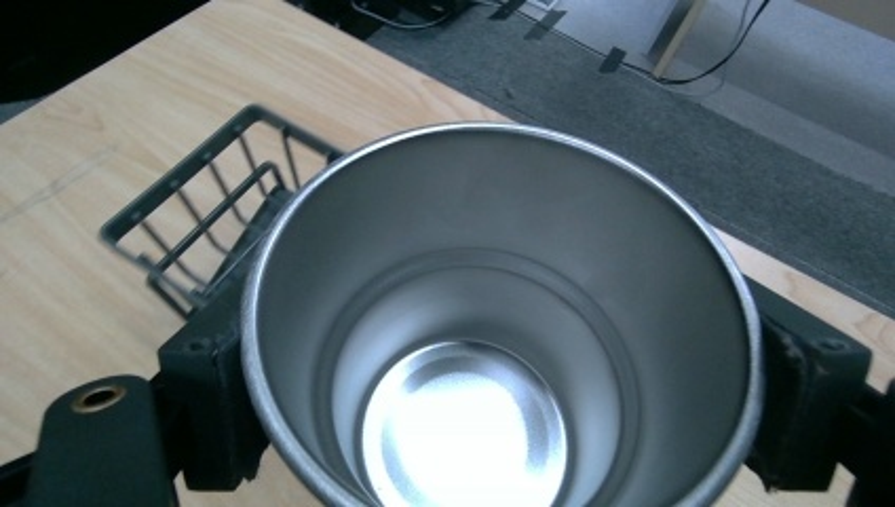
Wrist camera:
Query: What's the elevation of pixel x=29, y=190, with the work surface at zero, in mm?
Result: 0 millimeters
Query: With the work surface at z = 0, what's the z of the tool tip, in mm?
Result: 168 millimeters
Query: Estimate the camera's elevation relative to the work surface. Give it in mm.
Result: 268 millimeters
